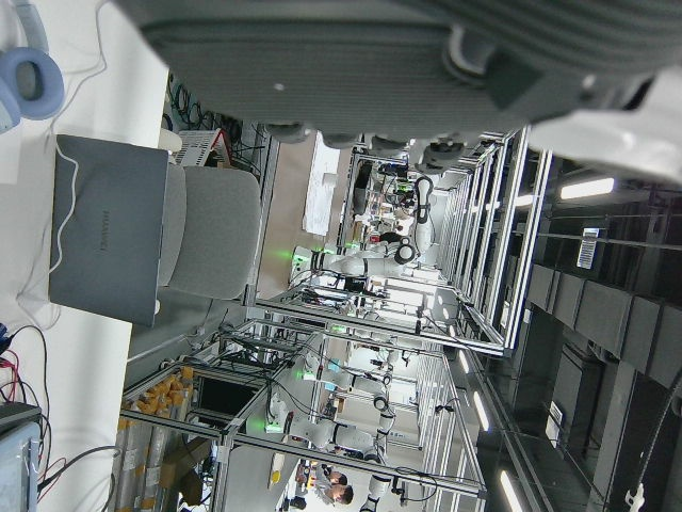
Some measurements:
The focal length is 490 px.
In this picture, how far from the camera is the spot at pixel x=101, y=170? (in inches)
The spot at pixel x=101, y=170 sits about 34.3in away.

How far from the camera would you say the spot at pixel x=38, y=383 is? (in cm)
91.0cm from the camera.

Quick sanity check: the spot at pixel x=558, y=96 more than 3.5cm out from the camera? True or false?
True.

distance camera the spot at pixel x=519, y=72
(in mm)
It's 82mm away.

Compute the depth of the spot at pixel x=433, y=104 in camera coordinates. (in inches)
Approximately 3.9in.

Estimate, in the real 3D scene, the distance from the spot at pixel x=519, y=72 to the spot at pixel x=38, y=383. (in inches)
roughly 41.5in

